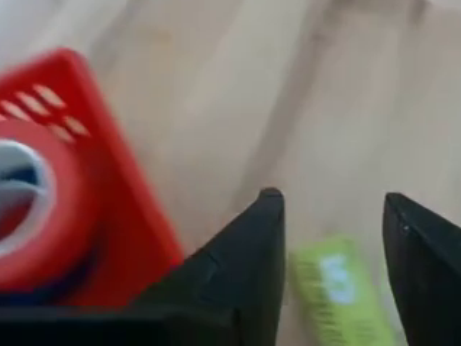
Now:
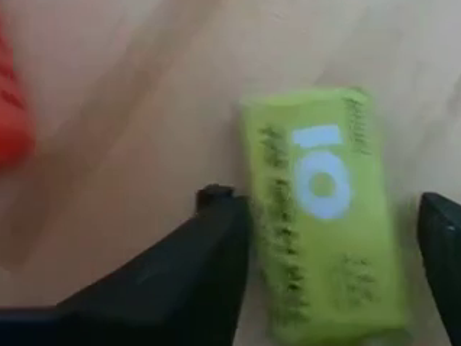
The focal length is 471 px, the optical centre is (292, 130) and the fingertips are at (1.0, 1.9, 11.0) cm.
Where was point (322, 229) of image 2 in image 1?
[344, 308]
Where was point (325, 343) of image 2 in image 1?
out of view
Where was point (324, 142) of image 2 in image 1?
[337, 263]
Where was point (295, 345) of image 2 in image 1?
out of view
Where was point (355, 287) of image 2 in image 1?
[365, 334]
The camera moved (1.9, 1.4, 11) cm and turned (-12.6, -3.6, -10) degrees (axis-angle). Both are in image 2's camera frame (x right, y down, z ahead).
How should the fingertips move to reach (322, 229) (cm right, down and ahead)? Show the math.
Same point in image 1: (344, 308)
Lens distortion: small
Corrected for the turn = (344, 308) rotated by (12.6, 3.6, 10) degrees = (349, 207)
Disparity in x = 349 − 322 = 27 px
Pixels from centre = 349 − 292 = 57 px
Depth = (focal length × move right − pixels from centre × move ahead) ÷ disparity = (471 × 1.9 − 57 × 11) ÷ 27 = (894.9 − 627) ÷ 27 = 267.9 ÷ 27 = 9.9 cm
Right of the camera = (x − centre x) × depth ÷ focal length = (322 − 292) × 9.9 ÷ 471 = 0.6 cm
Down from the camera = (y − centre y) × depth ÷ focal length = (229 − 130) × 9.9 ÷ 471 = 2.1 cm
From the fingertips = (right, down, depth) − fingertips = (0.6, 2.1, 9.9) − (1.0, 1.9, 11.0) = (-0.4, 0.2, -1.1) cm
Between the fingers? yes
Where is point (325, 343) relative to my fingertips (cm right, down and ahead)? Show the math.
Same point in image 1: out of view, so can't triangulate
Estimated depth ≈ 9.6 cm
Right of the camera = (x − centre x) × depth ÷ focal length = (325 − 292) × 9.6 ÷ 471 = 0.7 cm
Down from the camera = (y − centre y) × depth ÷ focal length = (343 − 130) × 9.6 ÷ 471 = 4.3 cm
From the fingertips = (right, down, depth) − fingertips = (0.7, 4.3, 9.6) − (1.0, 1.9, 11.0) = (-0.3, 2.4, -1.4) cm
Between the fingers? no
